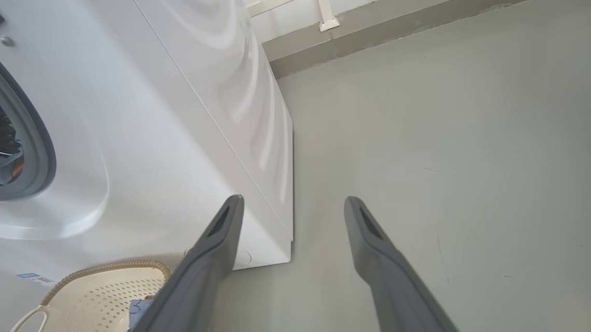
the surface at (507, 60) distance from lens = 0.604m
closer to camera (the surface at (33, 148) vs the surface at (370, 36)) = The surface at (33, 148)
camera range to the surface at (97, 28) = 0.165m
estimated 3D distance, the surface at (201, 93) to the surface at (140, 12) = 0.087m
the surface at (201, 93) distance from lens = 0.265m
